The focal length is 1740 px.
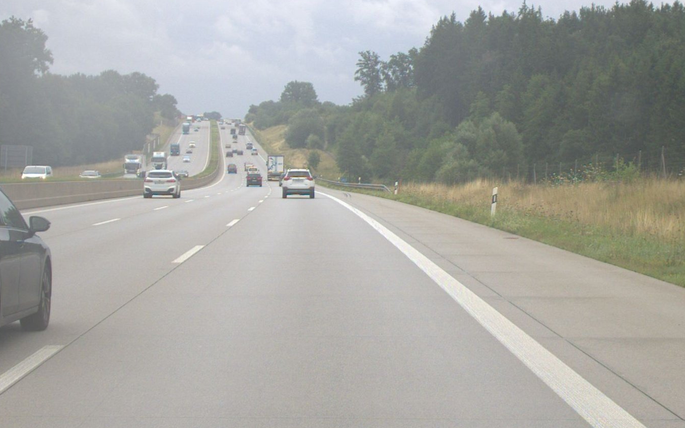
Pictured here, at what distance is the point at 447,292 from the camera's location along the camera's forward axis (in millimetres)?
21149

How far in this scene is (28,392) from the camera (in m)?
11.6

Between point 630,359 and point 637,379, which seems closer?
point 637,379

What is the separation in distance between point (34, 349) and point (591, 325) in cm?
559

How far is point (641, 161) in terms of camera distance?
189 ft

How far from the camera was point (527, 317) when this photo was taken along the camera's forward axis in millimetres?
17623

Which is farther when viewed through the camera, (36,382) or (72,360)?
(72,360)

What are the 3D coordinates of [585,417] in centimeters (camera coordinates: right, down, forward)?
(148, 124, 1065)

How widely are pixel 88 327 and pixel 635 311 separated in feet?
19.6

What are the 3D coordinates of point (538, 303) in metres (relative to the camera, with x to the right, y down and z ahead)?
(2.19, 0.99, 19.42)

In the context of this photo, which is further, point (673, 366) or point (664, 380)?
point (673, 366)

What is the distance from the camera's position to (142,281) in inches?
888

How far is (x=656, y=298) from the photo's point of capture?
20.2 m

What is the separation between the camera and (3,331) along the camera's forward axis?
13.1 meters

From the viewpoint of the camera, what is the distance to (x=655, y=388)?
39.8 feet

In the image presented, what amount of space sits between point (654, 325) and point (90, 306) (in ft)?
19.6

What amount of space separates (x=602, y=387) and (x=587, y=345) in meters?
2.91

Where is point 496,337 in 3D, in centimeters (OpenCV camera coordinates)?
(137, 109, 1554)

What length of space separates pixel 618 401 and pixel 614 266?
15.2 meters

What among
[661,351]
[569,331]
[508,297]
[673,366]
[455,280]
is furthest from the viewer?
[455,280]

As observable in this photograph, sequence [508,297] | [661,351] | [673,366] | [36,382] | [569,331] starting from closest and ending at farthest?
[36,382] → [673,366] → [661,351] → [569,331] → [508,297]

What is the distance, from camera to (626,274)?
24860 mm

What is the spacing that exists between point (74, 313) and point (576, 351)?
19.1 feet
